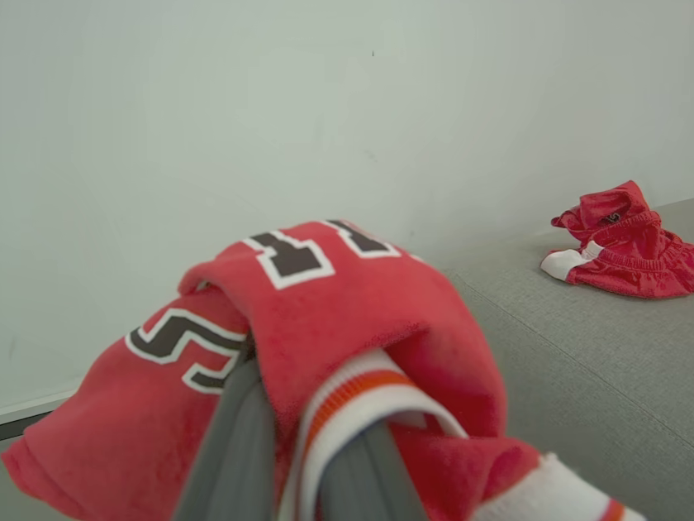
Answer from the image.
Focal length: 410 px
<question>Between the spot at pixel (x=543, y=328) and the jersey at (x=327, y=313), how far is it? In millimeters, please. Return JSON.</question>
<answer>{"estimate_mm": 511}</answer>
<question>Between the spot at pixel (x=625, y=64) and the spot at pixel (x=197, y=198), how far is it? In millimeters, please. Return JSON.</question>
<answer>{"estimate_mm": 981}</answer>
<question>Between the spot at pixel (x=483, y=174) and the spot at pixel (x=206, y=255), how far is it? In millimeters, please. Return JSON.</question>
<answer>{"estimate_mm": 614}</answer>
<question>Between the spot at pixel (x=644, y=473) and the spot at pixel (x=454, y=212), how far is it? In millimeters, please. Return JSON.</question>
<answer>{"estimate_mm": 605}</answer>
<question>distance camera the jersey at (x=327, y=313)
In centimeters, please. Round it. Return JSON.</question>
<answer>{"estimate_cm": 8}</answer>
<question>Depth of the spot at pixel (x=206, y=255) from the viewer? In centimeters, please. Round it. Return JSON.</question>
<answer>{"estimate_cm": 66}</answer>
